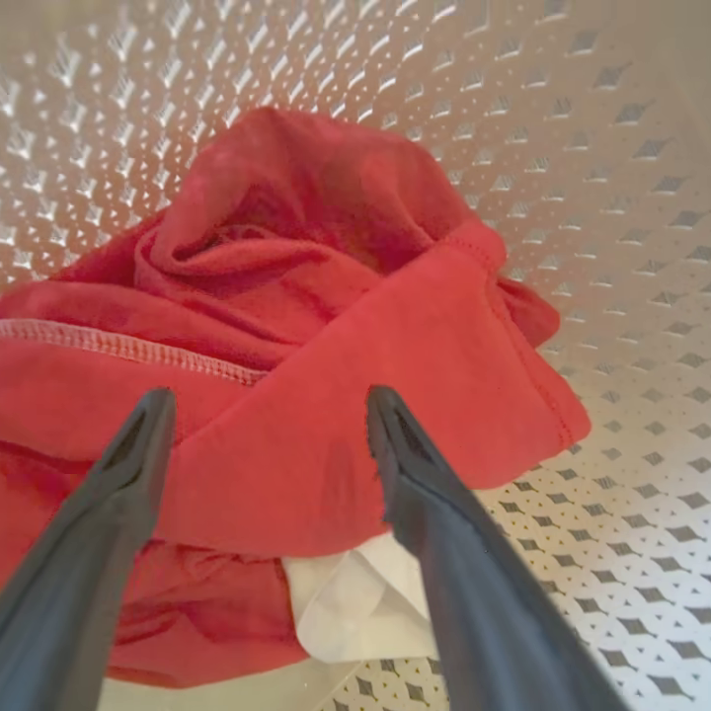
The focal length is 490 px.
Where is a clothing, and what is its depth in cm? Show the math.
Location: (306, 287)
Edges: (104, 246), (345, 550)
Size in the image = sqrt((345 - 104)**2 + (550 - 246)**2) = 388 px
Real size ~ 12.2 cm
Distance = focal length * real size / size in the image = 490 * 12.2 / 388 = 15.4 cm
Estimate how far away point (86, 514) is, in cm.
7.3
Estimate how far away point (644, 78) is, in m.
0.135
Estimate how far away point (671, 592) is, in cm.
15.8
